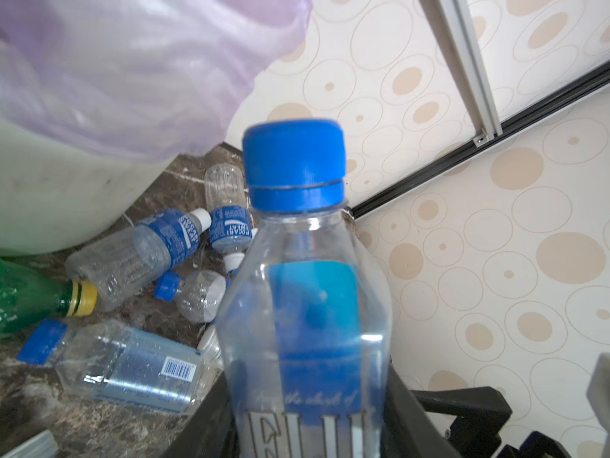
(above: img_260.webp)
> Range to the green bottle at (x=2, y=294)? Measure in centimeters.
19.3 centimetres.
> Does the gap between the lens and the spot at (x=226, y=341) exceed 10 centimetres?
No.
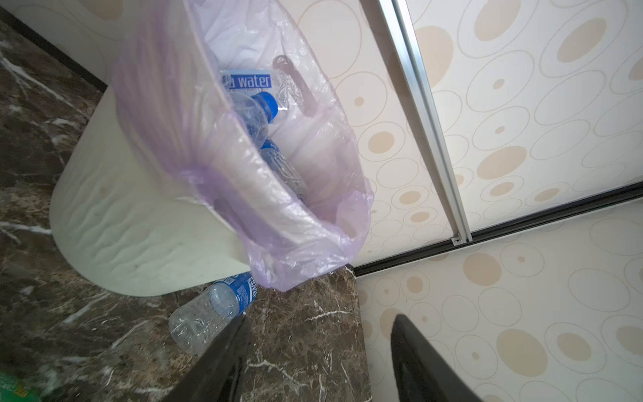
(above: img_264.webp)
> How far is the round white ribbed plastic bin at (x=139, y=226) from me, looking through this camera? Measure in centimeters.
17.9 centimetres.
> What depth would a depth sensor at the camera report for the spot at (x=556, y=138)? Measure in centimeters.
50.0 centimetres.
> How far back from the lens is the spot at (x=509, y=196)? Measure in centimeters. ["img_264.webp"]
65.2 centimetres.
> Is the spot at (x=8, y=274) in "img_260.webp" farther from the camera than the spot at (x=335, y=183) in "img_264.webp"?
No.
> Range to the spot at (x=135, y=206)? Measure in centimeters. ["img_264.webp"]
17.0 centimetres.
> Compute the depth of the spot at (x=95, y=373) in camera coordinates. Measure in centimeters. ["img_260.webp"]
21.4 centimetres.
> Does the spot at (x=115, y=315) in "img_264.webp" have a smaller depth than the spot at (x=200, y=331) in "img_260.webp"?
Yes.
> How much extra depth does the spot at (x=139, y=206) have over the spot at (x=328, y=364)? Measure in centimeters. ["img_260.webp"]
28.6 centimetres.
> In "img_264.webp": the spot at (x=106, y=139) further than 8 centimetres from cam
Yes.
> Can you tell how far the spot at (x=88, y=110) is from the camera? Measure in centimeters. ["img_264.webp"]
32.5 centimetres.
